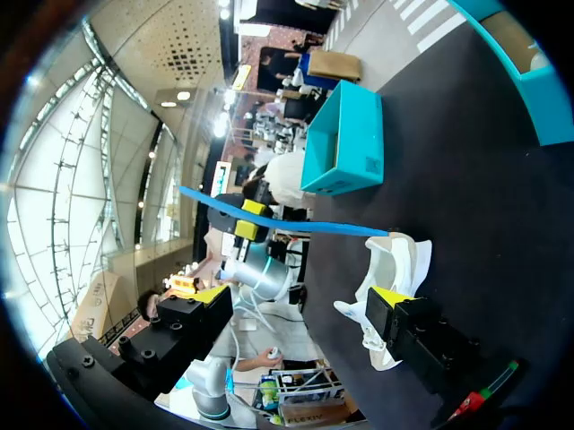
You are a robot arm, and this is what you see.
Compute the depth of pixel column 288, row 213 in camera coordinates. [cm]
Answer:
about 281.9 centimeters
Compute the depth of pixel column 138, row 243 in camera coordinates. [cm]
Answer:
about 424.2 centimeters
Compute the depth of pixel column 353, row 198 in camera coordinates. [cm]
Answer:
about 61.1 centimeters
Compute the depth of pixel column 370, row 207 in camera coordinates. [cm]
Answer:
about 50.7 centimeters
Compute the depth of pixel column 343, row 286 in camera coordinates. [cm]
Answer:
about 59.1 centimeters
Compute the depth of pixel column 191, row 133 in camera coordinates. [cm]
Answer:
about 525.0 centimeters
